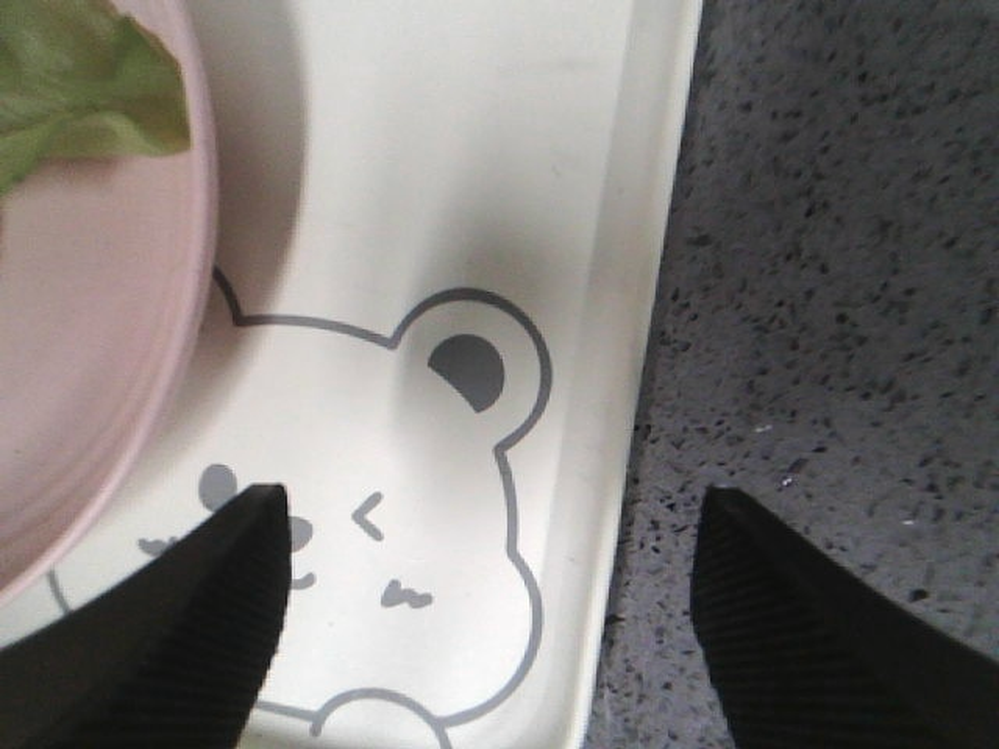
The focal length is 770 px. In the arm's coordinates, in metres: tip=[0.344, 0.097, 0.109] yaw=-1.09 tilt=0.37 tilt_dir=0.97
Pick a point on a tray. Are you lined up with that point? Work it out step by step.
Tray: pixel (448, 170)
Where the gripper would land: (533, 482)
Offset right in the image ≈ -0.020 m
Offset up in the image ≈ 0.066 m
Image right, in the arm's axes = (cos(yaw), sin(yaw)) = (cos(-1.09), sin(-1.09)) = (0.462, -0.887)
Image up, in the arm's axes = (-sin(yaw), cos(yaw)) = (0.887, 0.462)
Move = offset right × image right + offset up × image up = -0.020 × (0.462, -0.887) + 0.066 × (0.887, 0.462) = (0.049, 0.048) m
Goal = tip + move = (0.344, 0.097) + (0.049, 0.048) = (0.393, 0.145) m
Distance to move = √(0.049² + 0.048²) = 0.069 m
Lined up (within 0.02 m)? 0.069 ≥ 0.02, so no
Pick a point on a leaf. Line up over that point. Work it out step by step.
Leaf: pixel (91, 86)
Where the gripper would land: (533, 482)
Offset right in the image ≈ -0.089 m
Offset up in the image ≈ 0.079 m
Image right, in the arm's axes = (cos(yaw), sin(yaw)) = (cos(-1.09), sin(-1.09)) = (0.462, -0.887)
Image up, in the arm's axes = (-sin(yaw), cos(yaw)) = (0.887, 0.462)
Move = offset right × image right + offset up × image up = -0.089 × (0.462, -0.887) + 0.079 × (0.887, 0.462) = (0.029, 0.115) m
Goal = tip + move = (0.344, 0.097) + (0.029, 0.115) = (0.373, 0.212) m
Distance to move = √(0.029² + 0.115²) = 0.119 m
Lined up before moving (within 0.02 m)? 0.119 ≥ 0.02, so no
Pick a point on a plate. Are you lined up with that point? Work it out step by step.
Plate: pixel (105, 241)
Where the gripper would land: (533, 482)
Offset right in the image ≈ -0.095 m
Offset up in the image ≈ 0.049 m
Image right, in the arm's axes = (cos(yaw), sin(yaw)) = (cos(-1.09), sin(-1.09)) = (0.462, -0.887)
Image up, in the arm's axes = (-sin(yaw), cos(yaw)) = (0.887, 0.462)
Move = offset right × image right + offset up × image up = -0.095 × (0.462, -0.887) + 0.049 × (0.887, 0.462) = (0.000, 0.107) m
Goal = tip + move = (0.344, 0.097) + (0.000, 0.107) = (0.344, 0.204) m
Distance to move = √(0.000² + 0.107²) = 0.107 m
Lined up (within 0.02 m)? 0.107 ≥ 0.02, so no
